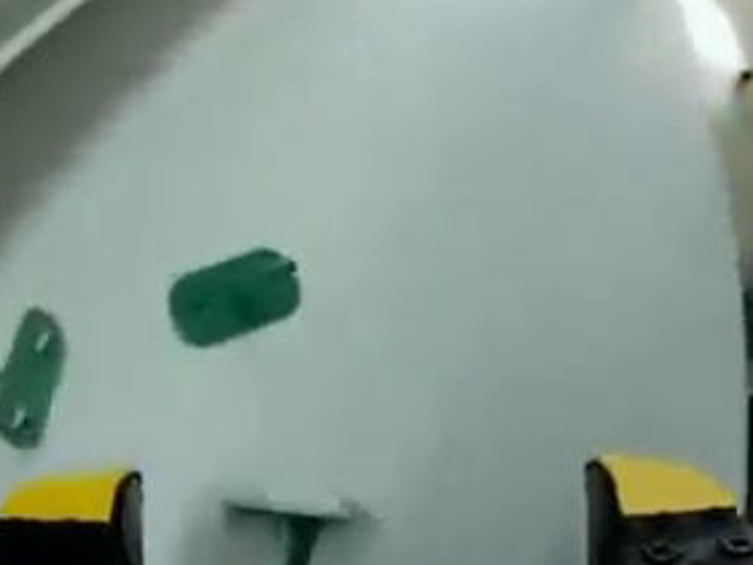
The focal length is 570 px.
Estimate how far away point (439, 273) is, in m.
0.209
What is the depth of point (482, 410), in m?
0.177
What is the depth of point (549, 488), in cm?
16.1
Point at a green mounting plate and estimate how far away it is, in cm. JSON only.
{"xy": [246, 291], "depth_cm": 18.2}
